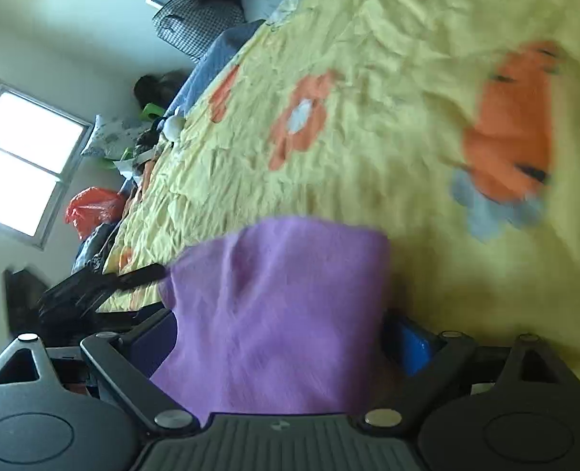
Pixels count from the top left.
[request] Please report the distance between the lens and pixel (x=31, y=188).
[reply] 204.0 cm
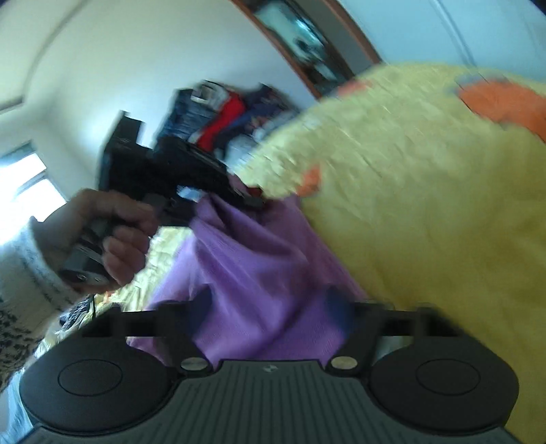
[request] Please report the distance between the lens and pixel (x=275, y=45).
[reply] 195.4 cm
